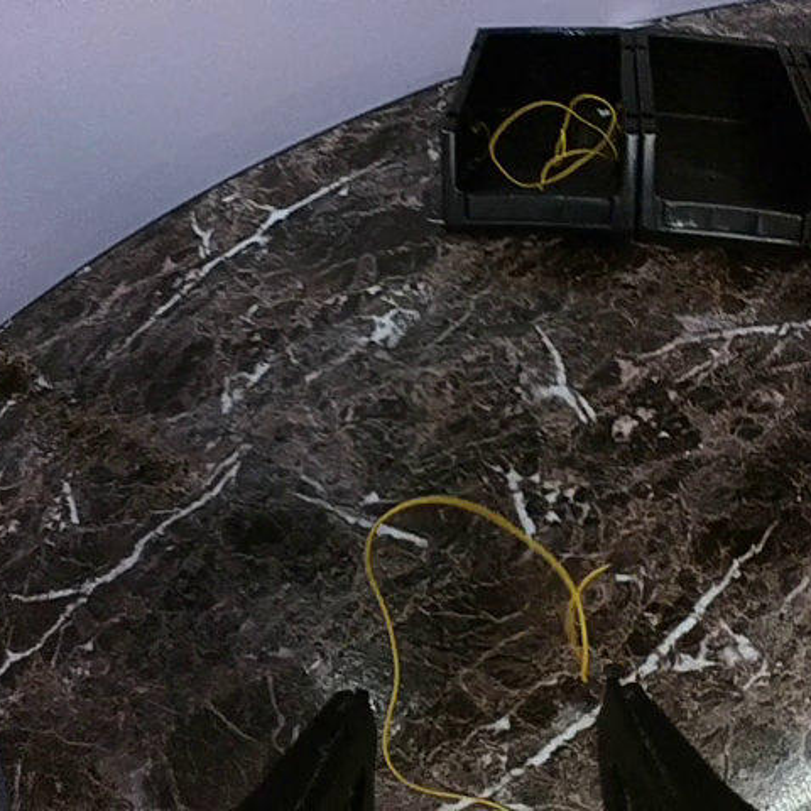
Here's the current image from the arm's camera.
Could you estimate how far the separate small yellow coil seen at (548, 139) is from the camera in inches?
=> 16.4 in
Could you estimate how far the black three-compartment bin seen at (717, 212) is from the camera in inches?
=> 12.4 in
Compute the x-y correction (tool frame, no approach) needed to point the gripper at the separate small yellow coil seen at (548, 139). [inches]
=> 2.1 in to the right; 4.3 in up
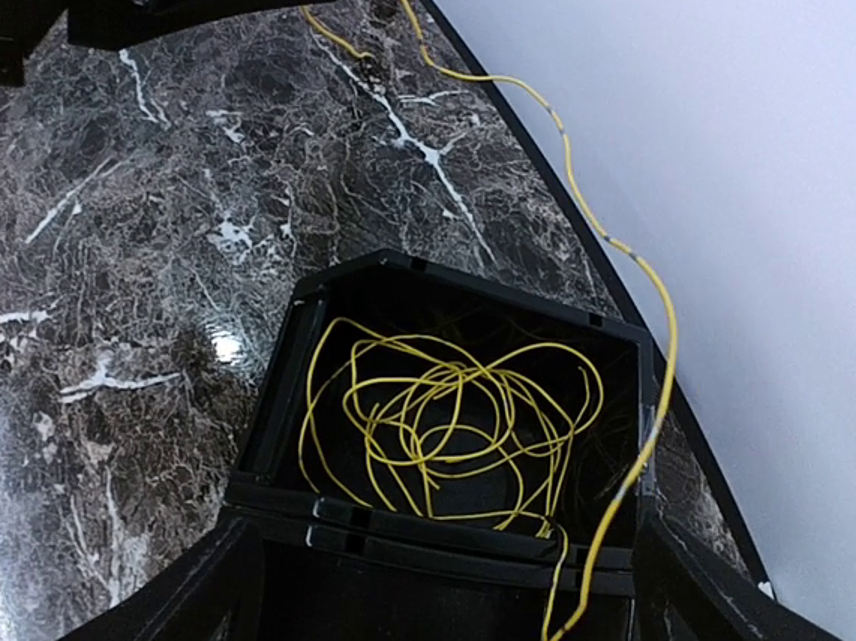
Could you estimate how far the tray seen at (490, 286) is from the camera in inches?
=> 9.3 in
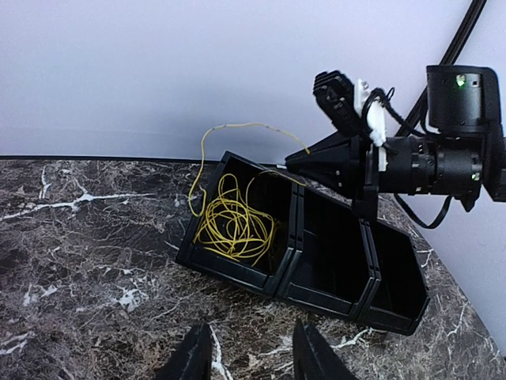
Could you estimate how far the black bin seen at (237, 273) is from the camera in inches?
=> 11.8 in
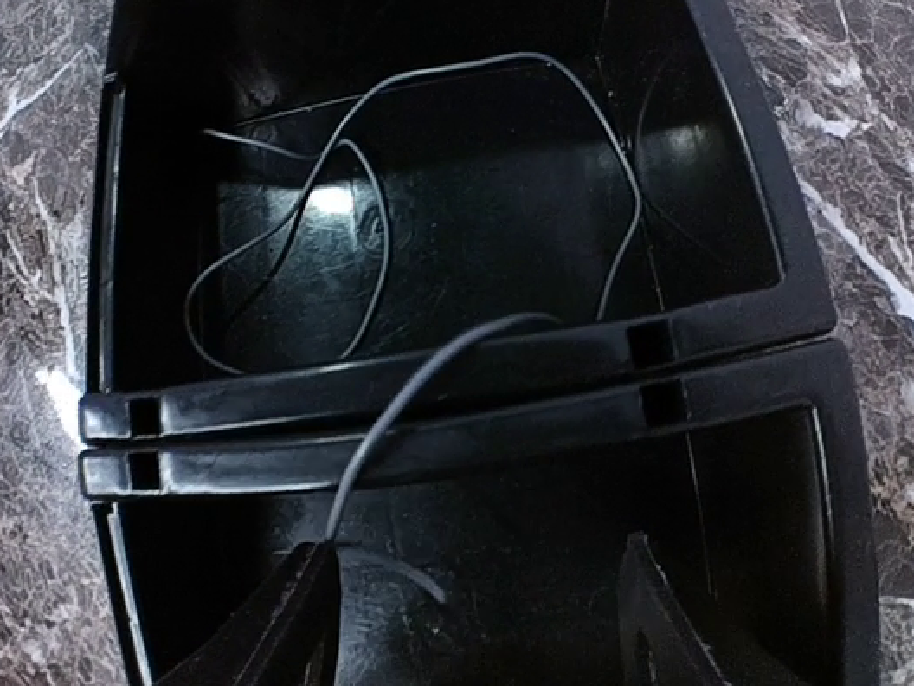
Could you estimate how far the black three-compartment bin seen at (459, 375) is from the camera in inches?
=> 3.6 in
